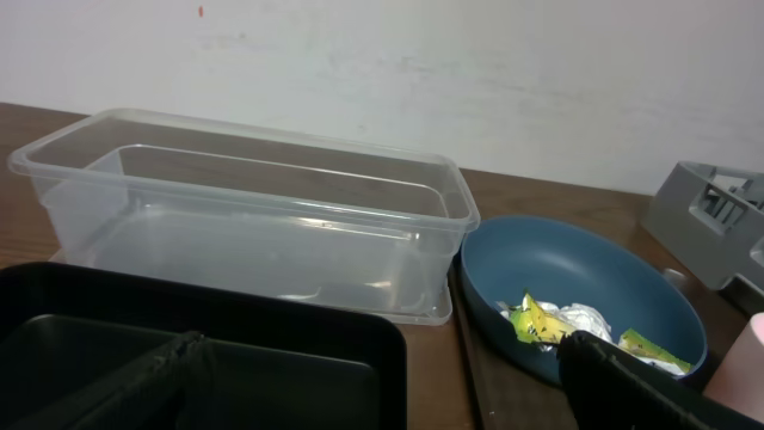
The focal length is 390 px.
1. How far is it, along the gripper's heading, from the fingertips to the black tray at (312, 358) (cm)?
13.5cm
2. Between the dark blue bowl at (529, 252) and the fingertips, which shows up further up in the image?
The dark blue bowl at (529, 252)
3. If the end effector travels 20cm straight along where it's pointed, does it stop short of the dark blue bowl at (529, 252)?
Yes
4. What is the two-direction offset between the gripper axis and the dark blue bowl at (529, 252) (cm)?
Right 15.5cm and down 14.6cm
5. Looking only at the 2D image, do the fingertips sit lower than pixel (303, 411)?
No
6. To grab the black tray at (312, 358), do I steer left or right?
Left
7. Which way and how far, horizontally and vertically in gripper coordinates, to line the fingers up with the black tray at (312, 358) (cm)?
Left 5.2cm and down 14.4cm
